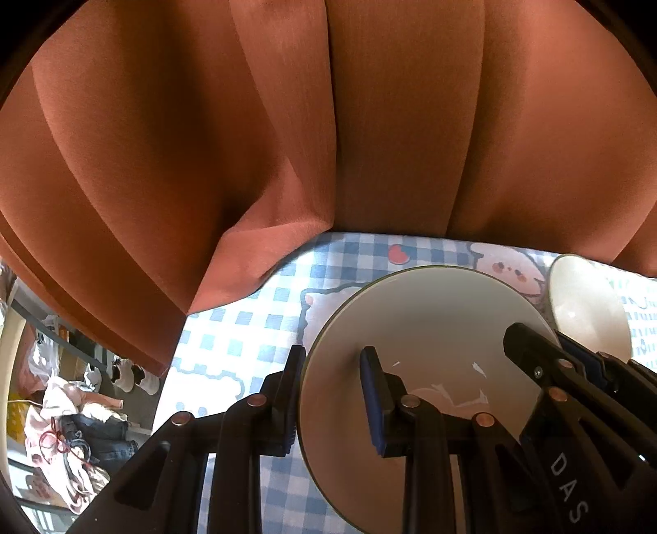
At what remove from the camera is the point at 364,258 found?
0.252 metres

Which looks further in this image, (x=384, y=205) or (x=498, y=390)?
(x=384, y=205)

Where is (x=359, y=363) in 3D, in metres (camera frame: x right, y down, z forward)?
(0.013, 0.035, 0.111)

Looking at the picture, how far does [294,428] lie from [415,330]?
7.9cm

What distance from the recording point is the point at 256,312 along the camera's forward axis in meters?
0.225

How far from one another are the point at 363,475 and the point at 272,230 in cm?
18.4

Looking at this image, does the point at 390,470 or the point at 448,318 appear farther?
the point at 448,318

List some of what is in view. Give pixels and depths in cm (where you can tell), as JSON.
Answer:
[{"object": "orange-brown curtain", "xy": [328, 123], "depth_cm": 13.7}, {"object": "blue checked tablecloth", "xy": [246, 328], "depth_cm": 21.6}, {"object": "bowl", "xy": [582, 303]}, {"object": "white plate", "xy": [422, 328], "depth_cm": 12.6}]

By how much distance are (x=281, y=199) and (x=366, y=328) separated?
0.492 ft

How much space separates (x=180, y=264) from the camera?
268 millimetres

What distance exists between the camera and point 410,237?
0.852 feet

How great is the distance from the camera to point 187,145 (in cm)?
20.1

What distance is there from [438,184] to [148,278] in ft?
1.108

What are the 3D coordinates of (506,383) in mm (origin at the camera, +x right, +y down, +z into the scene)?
(97, 53, 108)

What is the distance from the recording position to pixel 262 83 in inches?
3.99

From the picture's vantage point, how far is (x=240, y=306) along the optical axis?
0.230 metres

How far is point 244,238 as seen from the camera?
0.219 metres

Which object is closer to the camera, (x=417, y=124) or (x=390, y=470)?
(x=390, y=470)
